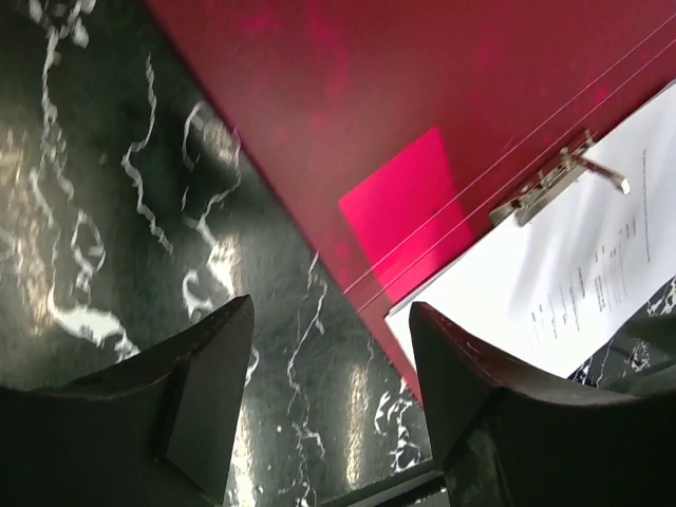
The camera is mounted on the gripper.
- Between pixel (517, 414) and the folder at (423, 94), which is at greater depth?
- the folder at (423, 94)
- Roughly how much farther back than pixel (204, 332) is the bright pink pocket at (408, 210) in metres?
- about 0.136m
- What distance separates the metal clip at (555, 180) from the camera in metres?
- about 0.287m
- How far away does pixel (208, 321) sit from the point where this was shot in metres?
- about 0.117m
